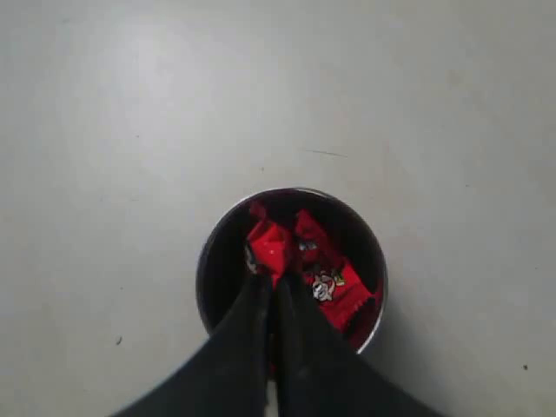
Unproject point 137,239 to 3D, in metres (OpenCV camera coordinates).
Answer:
(-0.078, 0.027, 0.239)

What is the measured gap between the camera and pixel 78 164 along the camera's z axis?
0.26 m

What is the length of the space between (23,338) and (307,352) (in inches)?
8.31

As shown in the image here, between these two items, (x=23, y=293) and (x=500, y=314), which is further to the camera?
(x=23, y=293)

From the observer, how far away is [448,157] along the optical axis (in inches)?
9.36

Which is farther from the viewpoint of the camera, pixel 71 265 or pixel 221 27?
pixel 221 27

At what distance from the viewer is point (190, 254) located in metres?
0.23

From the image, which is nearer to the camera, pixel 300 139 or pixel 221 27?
pixel 300 139

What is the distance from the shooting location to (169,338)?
0.22 metres

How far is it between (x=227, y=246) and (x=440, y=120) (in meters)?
0.15

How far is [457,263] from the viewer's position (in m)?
0.22

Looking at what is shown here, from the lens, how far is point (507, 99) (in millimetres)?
245

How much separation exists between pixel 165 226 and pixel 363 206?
0.363 feet

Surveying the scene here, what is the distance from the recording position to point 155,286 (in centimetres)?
23.1

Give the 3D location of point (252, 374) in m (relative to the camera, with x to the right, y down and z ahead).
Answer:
(-0.004, 0.030, 0.070)

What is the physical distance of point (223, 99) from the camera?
26.1 cm

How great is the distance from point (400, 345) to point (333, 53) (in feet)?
0.56
